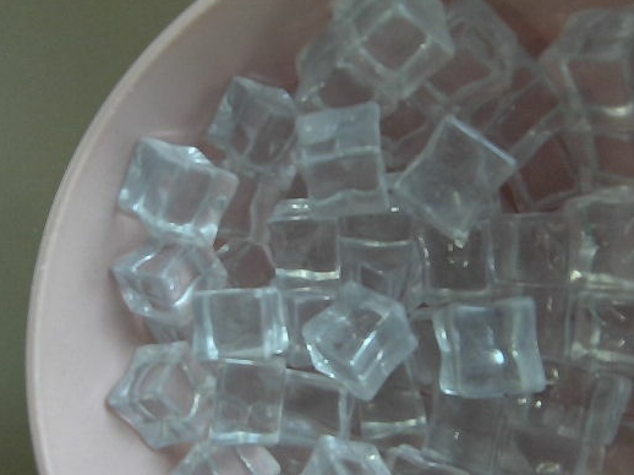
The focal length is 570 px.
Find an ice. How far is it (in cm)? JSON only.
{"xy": [175, 191], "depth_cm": 16.4}
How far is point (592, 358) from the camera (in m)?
0.15
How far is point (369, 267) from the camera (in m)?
0.17
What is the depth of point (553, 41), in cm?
14.5
